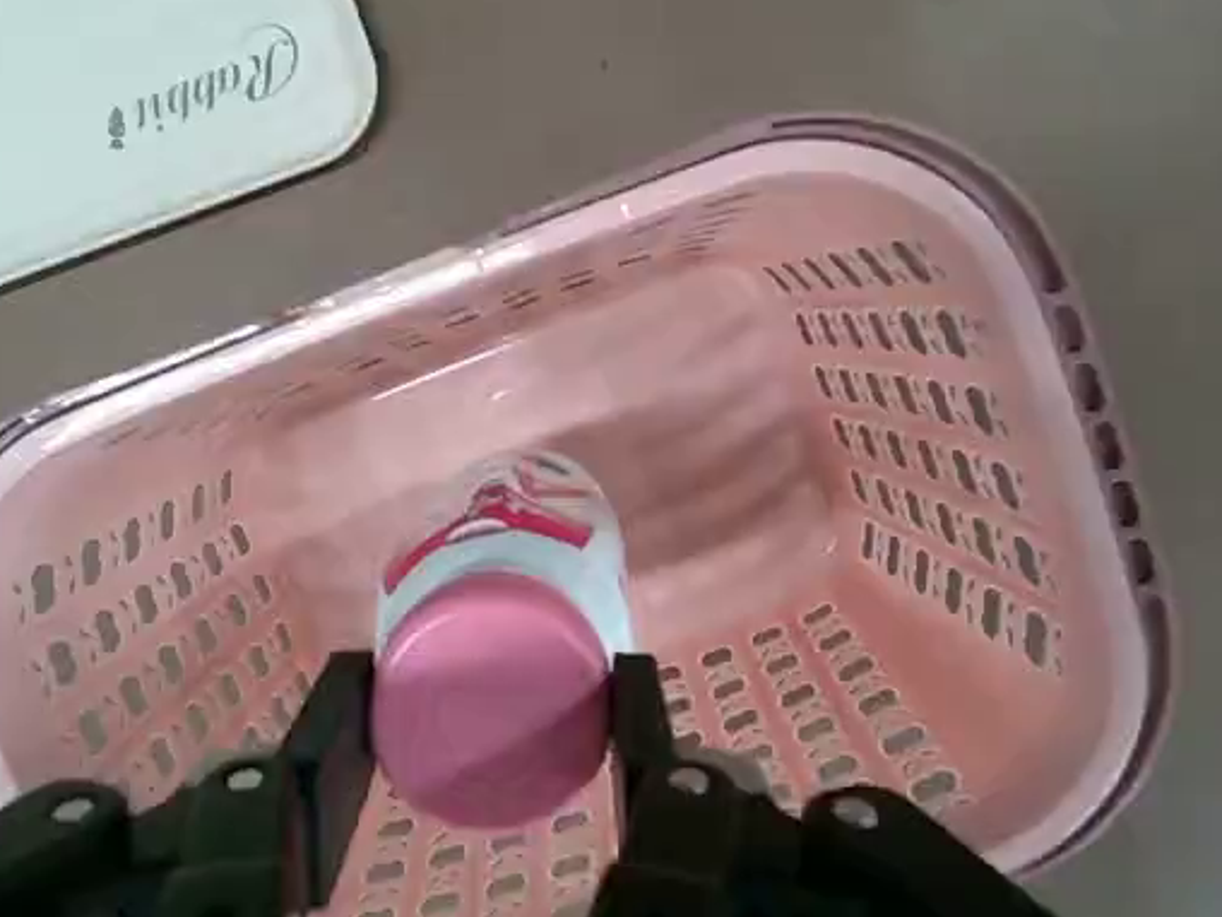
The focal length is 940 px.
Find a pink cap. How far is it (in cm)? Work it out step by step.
Position in the image: (489, 708)
Edges: (489, 574), (489, 826)
Span in pixels = 826 − 574 = 252 px
True span ≈ 3.7 cm
Depth = focal length × true span ÷ span in pixels = 940 × 3.7 ÷ 252 = 13.8 cm
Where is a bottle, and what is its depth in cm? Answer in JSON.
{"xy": [501, 612], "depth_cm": 14.0}
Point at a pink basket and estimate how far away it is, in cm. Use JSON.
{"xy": [807, 340], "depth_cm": 35.9}
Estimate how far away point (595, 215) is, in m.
0.22
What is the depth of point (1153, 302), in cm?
38.3
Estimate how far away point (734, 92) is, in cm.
37.9
